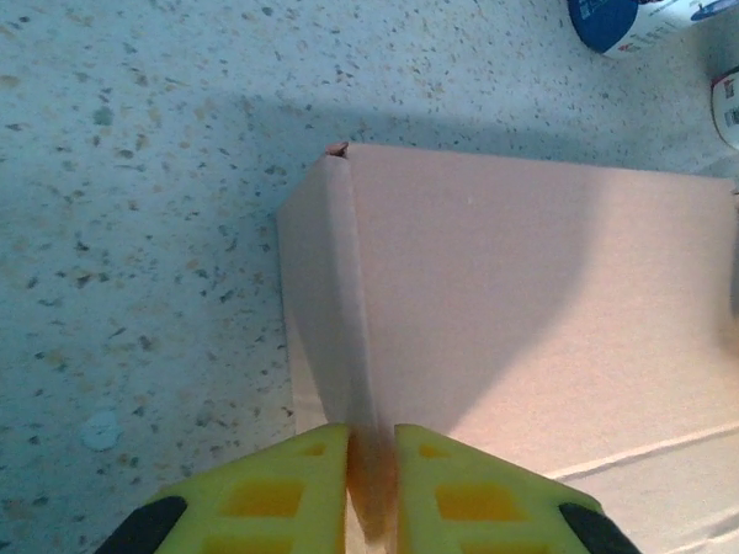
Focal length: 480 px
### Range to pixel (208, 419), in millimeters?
Roughly 113 millimeters

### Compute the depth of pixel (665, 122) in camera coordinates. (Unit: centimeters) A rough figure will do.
Roughly 31 centimeters

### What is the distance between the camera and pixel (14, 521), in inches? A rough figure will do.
Roughly 3 inches

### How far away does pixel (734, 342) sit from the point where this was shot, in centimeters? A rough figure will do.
Roughly 15 centimeters

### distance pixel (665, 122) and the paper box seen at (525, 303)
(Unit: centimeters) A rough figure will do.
Roughly 27 centimeters

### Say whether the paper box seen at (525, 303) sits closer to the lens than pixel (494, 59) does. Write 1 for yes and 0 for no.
1

